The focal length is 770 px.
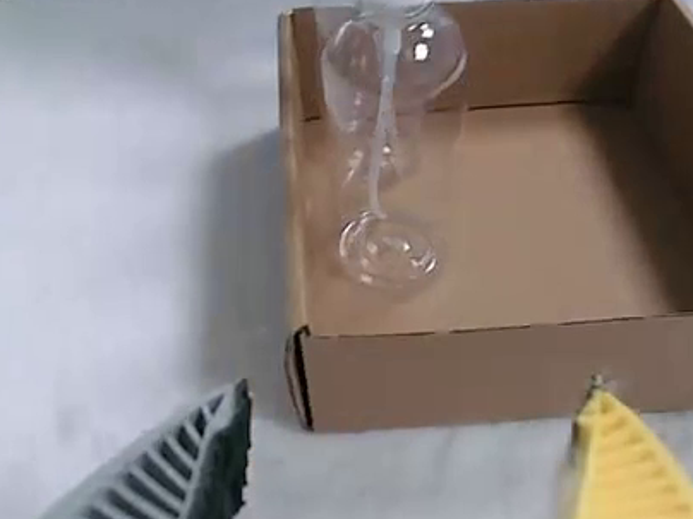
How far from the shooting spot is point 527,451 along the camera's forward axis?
0.849 ft

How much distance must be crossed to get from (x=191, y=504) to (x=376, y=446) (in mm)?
171

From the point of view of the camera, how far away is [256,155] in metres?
0.36

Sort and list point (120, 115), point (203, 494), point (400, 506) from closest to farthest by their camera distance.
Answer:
1. point (203, 494)
2. point (400, 506)
3. point (120, 115)

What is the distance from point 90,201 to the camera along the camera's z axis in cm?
33.7

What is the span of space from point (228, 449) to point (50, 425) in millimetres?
180

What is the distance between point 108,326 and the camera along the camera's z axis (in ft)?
0.95

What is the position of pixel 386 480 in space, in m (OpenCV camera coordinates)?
(0.013, 0.072, 0.255)

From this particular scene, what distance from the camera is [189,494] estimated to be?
0.10 meters

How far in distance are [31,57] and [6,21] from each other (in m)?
0.05

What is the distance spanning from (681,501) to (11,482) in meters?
0.22

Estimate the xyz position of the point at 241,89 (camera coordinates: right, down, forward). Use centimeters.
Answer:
(-5.4, -8.7, 39.3)

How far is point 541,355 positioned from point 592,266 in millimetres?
96

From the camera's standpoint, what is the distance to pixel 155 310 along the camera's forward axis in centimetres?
29.5

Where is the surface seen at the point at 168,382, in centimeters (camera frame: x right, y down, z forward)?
(-6.3, 4.4, 27.4)

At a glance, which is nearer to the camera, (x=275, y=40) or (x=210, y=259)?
(x=210, y=259)

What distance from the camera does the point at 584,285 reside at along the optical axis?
12.81 inches

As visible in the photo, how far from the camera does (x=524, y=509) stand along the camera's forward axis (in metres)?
0.25

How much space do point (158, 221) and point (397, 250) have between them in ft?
0.33

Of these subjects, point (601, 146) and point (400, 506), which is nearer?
point (400, 506)

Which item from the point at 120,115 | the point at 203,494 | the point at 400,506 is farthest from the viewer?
the point at 120,115

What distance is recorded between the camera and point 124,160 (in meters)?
0.36
